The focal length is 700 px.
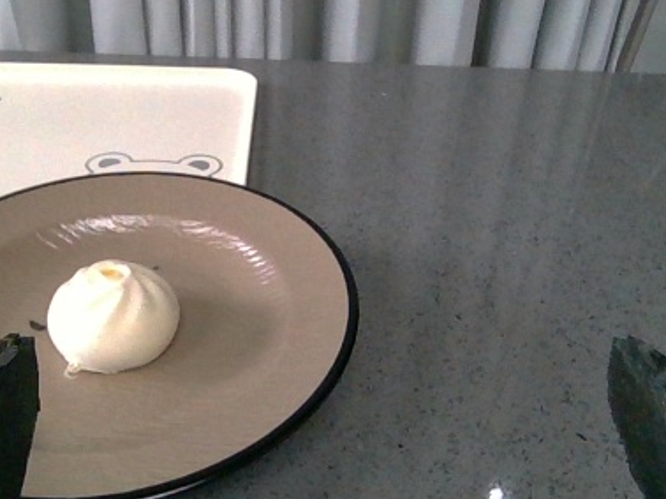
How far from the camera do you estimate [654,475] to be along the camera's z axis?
96 millimetres

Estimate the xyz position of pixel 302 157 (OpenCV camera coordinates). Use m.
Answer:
(-0.024, -0.070, 0.535)

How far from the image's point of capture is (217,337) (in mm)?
328

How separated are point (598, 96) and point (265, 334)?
489 millimetres

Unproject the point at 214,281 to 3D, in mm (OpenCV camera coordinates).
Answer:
(-62, 16, 359)

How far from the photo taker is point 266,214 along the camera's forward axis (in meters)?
0.377

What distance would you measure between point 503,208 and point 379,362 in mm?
186

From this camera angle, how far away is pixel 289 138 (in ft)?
1.838

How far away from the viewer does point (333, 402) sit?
0.330 metres

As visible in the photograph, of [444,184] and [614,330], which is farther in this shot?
[444,184]

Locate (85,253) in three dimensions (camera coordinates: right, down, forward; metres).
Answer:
(-0.133, 0.002, 0.367)

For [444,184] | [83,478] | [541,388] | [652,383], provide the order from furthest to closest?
[444,184] → [541,388] → [83,478] → [652,383]

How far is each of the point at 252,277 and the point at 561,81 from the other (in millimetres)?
475

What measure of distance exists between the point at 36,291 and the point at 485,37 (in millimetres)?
558

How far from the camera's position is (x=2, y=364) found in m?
0.087

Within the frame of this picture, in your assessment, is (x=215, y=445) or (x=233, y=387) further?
(x=233, y=387)

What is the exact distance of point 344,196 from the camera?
1.610 ft

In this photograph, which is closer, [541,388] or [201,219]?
[541,388]

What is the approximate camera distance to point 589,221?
485 millimetres

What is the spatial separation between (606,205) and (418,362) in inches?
8.86

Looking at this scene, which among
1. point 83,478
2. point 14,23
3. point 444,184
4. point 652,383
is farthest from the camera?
point 14,23

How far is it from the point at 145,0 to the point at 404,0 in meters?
0.265

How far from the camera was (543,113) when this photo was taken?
642 mm
